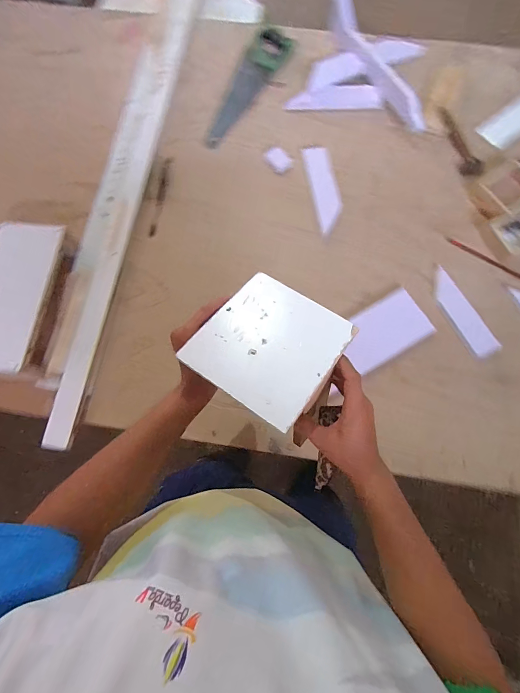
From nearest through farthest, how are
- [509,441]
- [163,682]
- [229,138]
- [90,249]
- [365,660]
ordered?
1. [163,682]
2. [365,660]
3. [509,441]
4. [90,249]
5. [229,138]

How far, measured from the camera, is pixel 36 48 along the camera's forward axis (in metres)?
0.94

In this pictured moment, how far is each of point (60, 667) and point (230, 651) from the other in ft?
0.30

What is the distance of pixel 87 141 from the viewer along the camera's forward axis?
1093mm

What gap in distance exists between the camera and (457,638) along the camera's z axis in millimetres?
330

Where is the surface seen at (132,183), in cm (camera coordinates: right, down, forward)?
(-31.9, -40.9, 83.6)

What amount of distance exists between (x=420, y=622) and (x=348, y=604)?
0.09 m

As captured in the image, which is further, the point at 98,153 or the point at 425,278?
the point at 98,153

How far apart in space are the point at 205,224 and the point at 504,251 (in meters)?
0.72

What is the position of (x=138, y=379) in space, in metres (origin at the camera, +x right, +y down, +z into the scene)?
(-0.273, 0.074, 0.750)

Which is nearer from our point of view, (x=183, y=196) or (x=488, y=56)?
(x=183, y=196)

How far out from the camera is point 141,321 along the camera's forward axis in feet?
2.51

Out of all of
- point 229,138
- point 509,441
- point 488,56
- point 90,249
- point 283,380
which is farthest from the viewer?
point 488,56

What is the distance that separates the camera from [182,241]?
2.707 feet

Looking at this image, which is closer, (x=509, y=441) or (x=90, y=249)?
(x=509, y=441)

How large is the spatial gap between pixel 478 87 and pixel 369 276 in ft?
2.14

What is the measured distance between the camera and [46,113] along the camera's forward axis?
3.335 feet

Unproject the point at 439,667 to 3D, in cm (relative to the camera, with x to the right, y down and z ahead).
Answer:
(17.0, 30.4, 31.6)

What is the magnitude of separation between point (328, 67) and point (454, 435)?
1.03 meters

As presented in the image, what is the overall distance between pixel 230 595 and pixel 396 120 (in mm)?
1079

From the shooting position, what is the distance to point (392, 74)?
3.034 ft

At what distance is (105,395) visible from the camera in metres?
0.72

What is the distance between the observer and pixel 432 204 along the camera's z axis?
0.82 m
